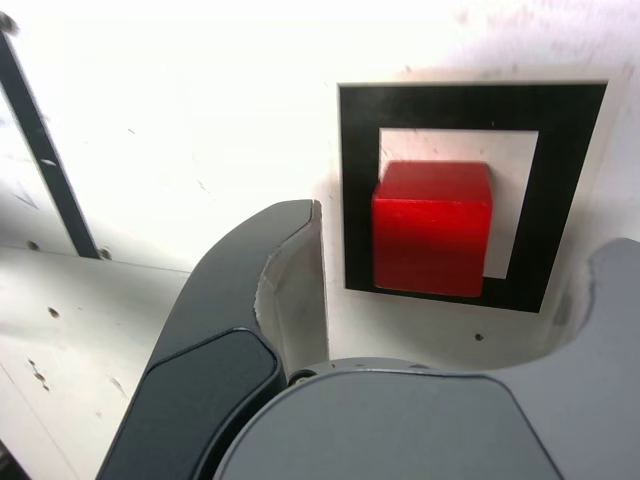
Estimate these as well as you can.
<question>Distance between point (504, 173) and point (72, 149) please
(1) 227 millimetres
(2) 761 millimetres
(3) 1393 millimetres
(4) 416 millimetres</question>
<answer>1</answer>
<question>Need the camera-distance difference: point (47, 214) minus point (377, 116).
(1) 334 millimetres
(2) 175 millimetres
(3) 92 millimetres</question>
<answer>3</answer>
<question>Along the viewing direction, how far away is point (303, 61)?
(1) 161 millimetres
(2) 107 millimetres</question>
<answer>1</answer>
